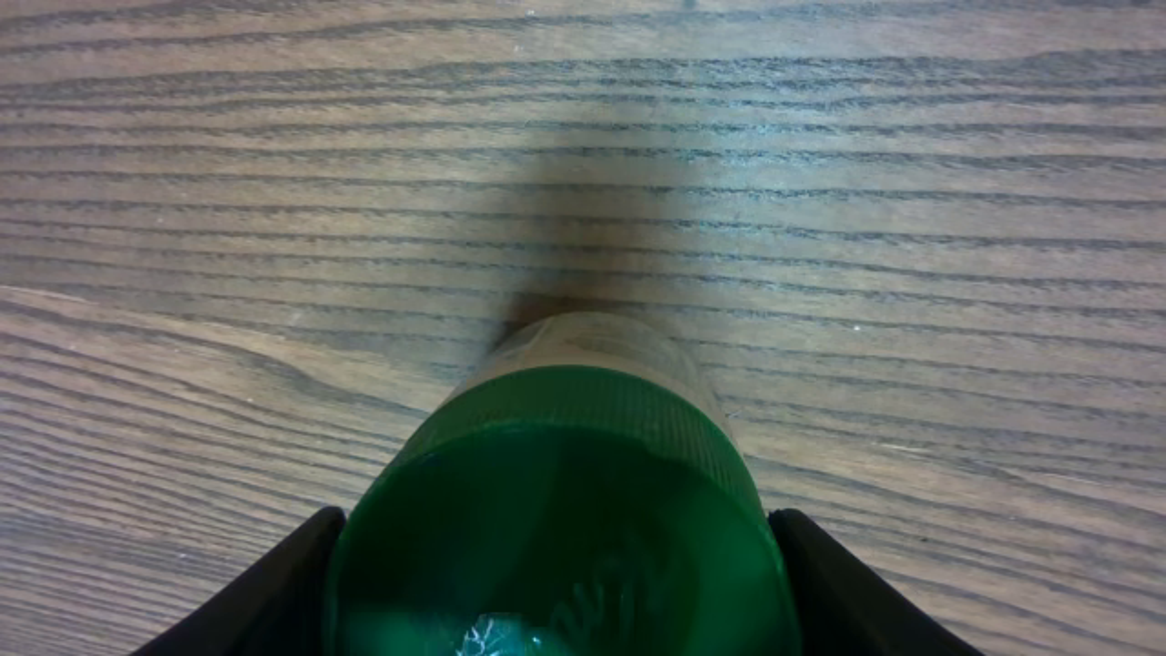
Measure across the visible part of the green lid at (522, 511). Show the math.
Actual size ≈ 5.1 cm
Edge pixels: (354, 511), (762, 511)
Size in pixels = 762 - 354 = 408 px
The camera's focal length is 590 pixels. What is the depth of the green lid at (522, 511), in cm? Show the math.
Distance = focal length * actual size / size in pixels = 590 * 5.1 / 408 = 7.4 cm
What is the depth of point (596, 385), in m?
0.085
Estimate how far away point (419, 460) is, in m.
0.072
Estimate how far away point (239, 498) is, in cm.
17.6
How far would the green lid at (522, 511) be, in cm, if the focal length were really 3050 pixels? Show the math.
Distance = focal length * actual size / size in pixels = 3050 * 5.1 / 408 = 38.1 cm
